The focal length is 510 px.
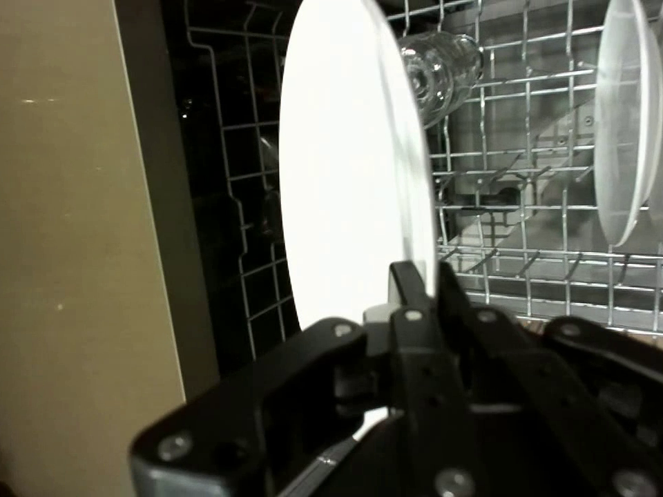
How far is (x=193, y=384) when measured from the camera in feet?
1.423

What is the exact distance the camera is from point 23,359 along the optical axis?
623 millimetres

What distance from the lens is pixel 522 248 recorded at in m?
0.570

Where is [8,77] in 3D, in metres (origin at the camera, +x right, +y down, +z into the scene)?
(-0.299, -0.158, 0.470)

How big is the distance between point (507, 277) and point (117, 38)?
457 millimetres

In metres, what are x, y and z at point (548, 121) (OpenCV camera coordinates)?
(0.230, -0.135, 0.537)

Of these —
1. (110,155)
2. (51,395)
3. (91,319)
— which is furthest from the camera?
(51,395)

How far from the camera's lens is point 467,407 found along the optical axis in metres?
0.089

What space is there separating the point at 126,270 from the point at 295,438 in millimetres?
363

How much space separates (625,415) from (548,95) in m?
0.490

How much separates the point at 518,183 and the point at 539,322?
0.540ft

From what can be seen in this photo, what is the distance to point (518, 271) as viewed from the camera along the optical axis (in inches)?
23.12

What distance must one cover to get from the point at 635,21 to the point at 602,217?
0.543ft

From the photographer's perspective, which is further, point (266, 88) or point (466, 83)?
point (266, 88)

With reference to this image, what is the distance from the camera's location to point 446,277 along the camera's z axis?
0.160 metres

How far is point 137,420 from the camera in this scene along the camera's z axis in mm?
489

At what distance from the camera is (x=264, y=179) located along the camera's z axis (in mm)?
624

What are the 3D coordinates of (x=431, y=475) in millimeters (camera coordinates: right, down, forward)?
(14, 32, 70)

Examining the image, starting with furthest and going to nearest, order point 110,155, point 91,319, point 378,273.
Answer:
point 91,319, point 110,155, point 378,273

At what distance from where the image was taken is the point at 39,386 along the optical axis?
61.5cm

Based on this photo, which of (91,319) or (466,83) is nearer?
(466,83)

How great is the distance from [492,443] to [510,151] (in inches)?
20.63
